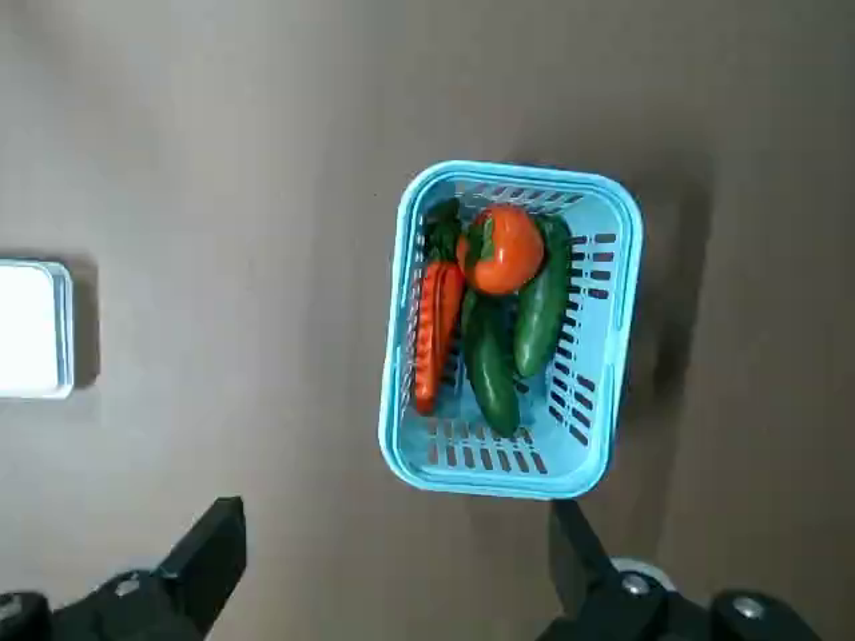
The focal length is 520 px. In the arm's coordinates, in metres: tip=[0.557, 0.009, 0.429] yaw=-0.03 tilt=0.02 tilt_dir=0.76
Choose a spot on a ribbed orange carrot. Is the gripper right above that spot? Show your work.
Ribbed orange carrot: pixel (430, 335)
Going straight down, the gripper lands at: (416, 337)
Gap right in the picture ≈ 0.015 m
Gap up in the picture ≈ 0.002 m
Picture right, in the arm's axes = (cos(yaw), sin(yaw)) = (cos(-0.03), sin(-0.03)) = (1.000, -0.030)
Picture up, in the arm's axes = (-sin(yaw), cos(yaw)) = (0.030, 1.000)
Move = gap right × picture right + gap up × picture up = 0.015 × (1.000, -0.030) + 0.002 × (0.030, 1.000) = (0.015, 0.002) m
New position = tip + move = (0.557, 0.009) + (0.015, 0.002) = (0.572, 0.011) m
Distance to move = √(0.015² + 0.002²) = 0.015 m
Lined up (within 0.02 m)? 0.015 < 0.02, so yes
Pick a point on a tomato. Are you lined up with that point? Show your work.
Tomato: pixel (501, 250)
Going straight down, the gripper lands at: (416, 337)
Gap right in the picture ≈ 0.080 m
Gap up in the picture ≈ 0.088 m
Picture right, in the arm's axes = (cos(yaw), sin(yaw)) = (cos(-0.03), sin(-0.03)) = (1.000, -0.030)
Picture up, in the arm's axes = (-sin(yaw), cos(yaw)) = (0.030, 1.000)
Move = gap right × picture right + gap up × picture up = 0.080 × (1.000, -0.030) + 0.088 × (0.030, 1.000) = (0.083, 0.086) m
New position = tip + move = (0.557, 0.009) + (0.083, 0.086) = (0.640, 0.095) m
Distance to move = √(0.083² + 0.086²) = 0.120 m
Lined up (within 0.02 m)? 0.120 ≥ 0.02, so no
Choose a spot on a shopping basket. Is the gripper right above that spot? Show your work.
Shopping basket: pixel (607, 387)
Going straight down, the gripper lands at: (416, 337)
Gap right in the picture ≈ 0.164 m
Gap up in the picture ≈ -0.031 m
Picture right, in the arm's axes = (cos(yaw), sin(yaw)) = (cos(-0.03), sin(-0.03)) = (1.000, -0.030)
Picture up, in the arm's axes = (-sin(yaw), cos(yaw)) = (0.030, 1.000)
Move = gap right × picture right + gap up × picture up = 0.164 × (1.000, -0.030) + (-0.031) × (0.030, 1.000) = (0.163, -0.036) m
New position = tip + move = (0.557, 0.009) + (0.163, -0.036) = (0.720, -0.027) m
Distance to move = √(0.163² + (-0.036)²) = 0.167 m
Lined up (within 0.02 m)? 0.167 ≥ 0.02, so no
